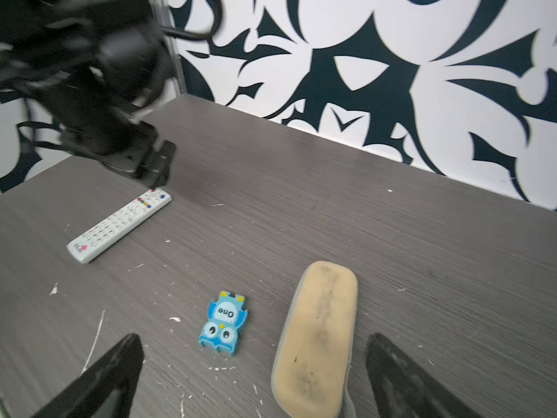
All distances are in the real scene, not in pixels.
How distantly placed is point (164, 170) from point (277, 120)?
48.3cm

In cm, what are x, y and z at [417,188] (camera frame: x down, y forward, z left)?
(-3.9, 51.6, -28.3)

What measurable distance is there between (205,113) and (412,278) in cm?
65.1

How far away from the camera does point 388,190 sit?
0.508m

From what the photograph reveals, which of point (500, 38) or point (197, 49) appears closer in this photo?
point (500, 38)

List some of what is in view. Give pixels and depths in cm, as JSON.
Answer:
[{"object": "case", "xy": [316, 337], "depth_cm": 27.5}, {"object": "block", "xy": [224, 323], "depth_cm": 30.1}]

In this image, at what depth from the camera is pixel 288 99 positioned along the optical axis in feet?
2.175

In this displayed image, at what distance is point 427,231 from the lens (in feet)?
1.458

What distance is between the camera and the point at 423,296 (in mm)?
364

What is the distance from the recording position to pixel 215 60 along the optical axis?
0.697 m

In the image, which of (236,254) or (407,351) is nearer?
(407,351)

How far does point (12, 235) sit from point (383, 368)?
61.2 centimetres

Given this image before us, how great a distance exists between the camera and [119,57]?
0.585ft

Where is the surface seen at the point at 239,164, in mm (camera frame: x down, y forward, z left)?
(-96, 543, 96)

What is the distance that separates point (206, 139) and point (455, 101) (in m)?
0.548

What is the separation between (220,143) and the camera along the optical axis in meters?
0.597

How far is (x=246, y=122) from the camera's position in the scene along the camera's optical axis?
0.668 meters

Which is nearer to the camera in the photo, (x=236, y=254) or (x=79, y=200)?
(x=236, y=254)
